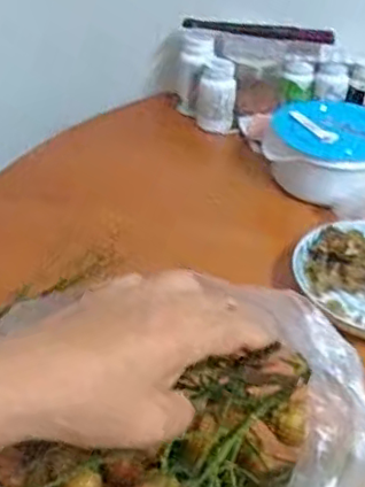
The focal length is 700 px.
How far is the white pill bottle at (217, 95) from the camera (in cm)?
98.2
